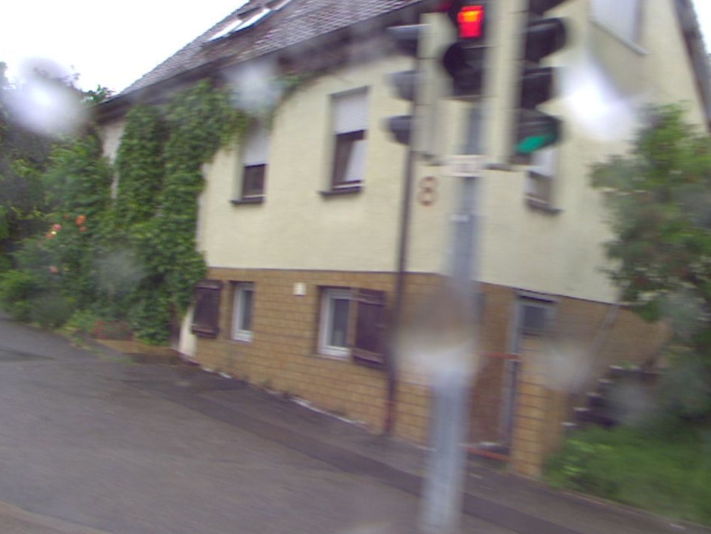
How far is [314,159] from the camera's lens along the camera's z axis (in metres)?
9.48

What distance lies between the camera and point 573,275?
31.0 feet

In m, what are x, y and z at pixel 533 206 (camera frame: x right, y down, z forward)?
(2.10, -0.68, 8.84)

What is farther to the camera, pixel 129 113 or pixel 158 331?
pixel 129 113

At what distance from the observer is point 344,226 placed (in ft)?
29.3

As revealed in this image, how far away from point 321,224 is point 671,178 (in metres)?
4.16

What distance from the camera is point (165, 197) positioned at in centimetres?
1171

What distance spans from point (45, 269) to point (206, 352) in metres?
5.26

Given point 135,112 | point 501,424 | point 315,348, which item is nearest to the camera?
point 501,424

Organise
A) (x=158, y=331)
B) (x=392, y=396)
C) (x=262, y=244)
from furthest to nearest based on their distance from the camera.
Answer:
(x=158, y=331) → (x=262, y=244) → (x=392, y=396)

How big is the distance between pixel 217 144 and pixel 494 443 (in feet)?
19.2

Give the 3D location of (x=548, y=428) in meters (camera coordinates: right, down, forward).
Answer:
(1.82, 1.46, 6.92)

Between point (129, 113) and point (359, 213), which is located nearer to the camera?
point (359, 213)

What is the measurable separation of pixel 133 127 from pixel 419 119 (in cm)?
973

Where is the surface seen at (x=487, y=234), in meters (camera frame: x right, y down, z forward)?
(1.46, -0.34, 8.28)

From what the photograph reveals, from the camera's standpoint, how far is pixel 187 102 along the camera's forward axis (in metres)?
11.4

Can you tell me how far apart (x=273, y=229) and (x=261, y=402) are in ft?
7.53

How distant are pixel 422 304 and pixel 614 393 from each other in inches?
141

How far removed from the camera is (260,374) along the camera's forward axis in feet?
32.3

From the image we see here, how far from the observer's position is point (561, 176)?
9.25 meters

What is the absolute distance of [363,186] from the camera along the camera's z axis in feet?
28.7

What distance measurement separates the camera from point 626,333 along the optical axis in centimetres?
1035
